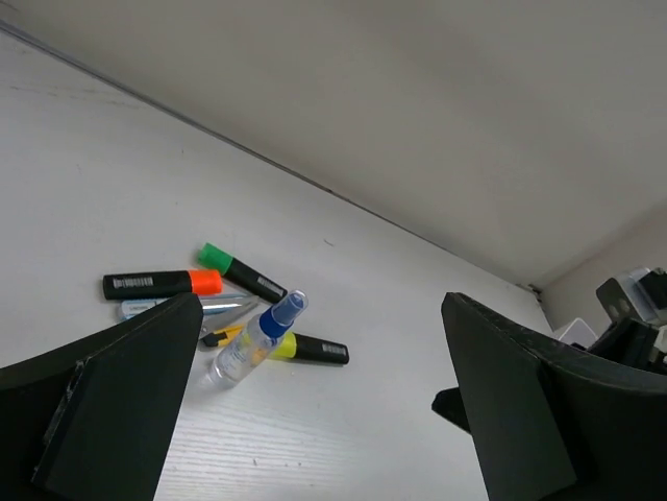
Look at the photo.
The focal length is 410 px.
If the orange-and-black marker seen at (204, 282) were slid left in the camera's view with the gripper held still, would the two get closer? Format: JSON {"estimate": "no"}
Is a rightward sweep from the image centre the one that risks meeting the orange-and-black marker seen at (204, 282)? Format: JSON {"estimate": "no"}
